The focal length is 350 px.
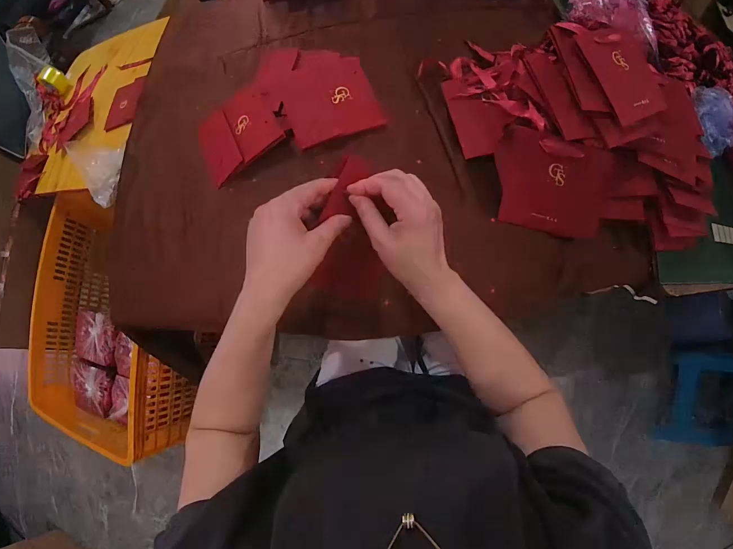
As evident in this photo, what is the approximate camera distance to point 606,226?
43.1cm

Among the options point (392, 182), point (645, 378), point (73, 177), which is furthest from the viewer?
point (645, 378)

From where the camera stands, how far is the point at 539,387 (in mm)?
348

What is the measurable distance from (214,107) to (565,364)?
3.528 feet

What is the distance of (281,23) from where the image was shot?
0.57 meters

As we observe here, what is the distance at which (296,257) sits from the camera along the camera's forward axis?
29.6cm

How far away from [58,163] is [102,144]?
8.76 inches

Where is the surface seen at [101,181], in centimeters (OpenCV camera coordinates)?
(-56.1, -20.3, 55.6)

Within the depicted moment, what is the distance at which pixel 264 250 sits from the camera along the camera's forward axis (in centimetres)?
29.0

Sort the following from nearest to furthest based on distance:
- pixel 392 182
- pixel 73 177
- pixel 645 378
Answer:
1. pixel 392 182
2. pixel 73 177
3. pixel 645 378

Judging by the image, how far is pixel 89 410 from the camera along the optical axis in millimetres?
670

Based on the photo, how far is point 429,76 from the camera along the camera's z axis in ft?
1.70

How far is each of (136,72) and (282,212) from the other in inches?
30.29

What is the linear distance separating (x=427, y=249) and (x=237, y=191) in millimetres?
329

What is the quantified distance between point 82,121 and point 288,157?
682 mm

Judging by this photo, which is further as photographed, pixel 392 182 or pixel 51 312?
pixel 51 312

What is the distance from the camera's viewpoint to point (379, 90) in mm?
516

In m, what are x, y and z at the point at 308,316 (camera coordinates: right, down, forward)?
(-0.083, 0.060, 0.489)

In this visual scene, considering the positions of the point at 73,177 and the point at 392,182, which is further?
the point at 73,177

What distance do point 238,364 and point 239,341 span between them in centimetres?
2.6

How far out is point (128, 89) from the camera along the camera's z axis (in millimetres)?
603

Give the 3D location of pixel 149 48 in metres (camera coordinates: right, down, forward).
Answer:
(-0.559, -0.609, 0.627)
